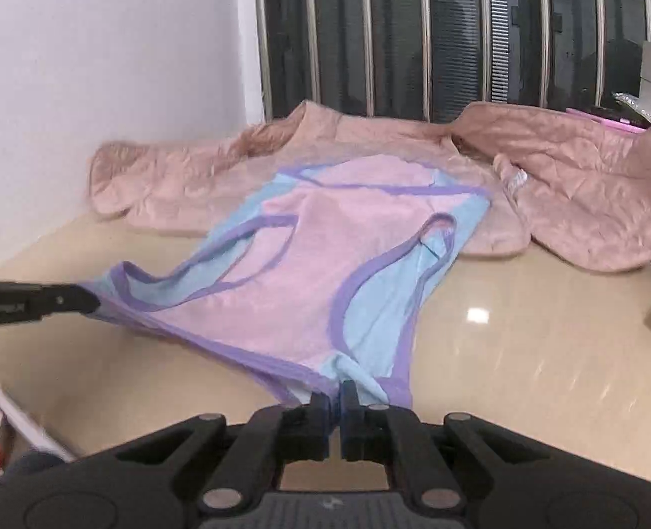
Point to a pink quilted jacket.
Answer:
(594,190)

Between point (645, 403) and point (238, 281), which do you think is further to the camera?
point (238, 281)

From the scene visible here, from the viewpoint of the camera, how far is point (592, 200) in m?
0.409

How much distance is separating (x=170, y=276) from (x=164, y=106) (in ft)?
2.049

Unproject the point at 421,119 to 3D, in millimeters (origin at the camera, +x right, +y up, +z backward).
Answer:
(227, 354, -829)

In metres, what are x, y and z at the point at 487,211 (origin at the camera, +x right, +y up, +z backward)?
(0.184, 0.064, -0.395)

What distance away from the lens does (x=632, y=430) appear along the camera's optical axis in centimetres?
14.2

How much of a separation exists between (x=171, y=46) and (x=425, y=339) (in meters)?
0.851

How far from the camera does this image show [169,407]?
190 millimetres

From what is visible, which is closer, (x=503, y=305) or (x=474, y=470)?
(x=474, y=470)

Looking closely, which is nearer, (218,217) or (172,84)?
(218,217)

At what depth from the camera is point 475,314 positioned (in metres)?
0.251

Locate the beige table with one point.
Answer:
[534,370]

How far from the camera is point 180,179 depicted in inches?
21.52

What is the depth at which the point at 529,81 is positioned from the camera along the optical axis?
2.334 ft

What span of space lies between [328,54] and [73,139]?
0.609 meters

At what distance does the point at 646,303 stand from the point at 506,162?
359 mm

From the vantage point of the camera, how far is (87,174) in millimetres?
590

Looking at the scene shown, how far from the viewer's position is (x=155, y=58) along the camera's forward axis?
26.59 inches
